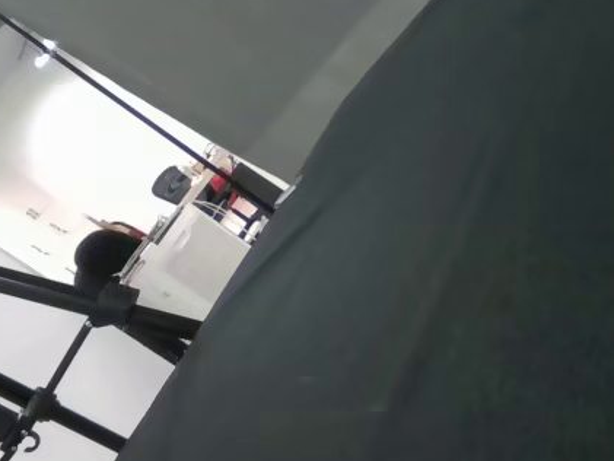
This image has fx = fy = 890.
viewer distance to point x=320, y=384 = 0.34 meters
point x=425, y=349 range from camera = 0.26 meters
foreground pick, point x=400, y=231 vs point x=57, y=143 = point x=400, y=231
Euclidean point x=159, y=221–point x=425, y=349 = 2.60 meters
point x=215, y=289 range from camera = 2.57 meters
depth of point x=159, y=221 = 2.82 meters
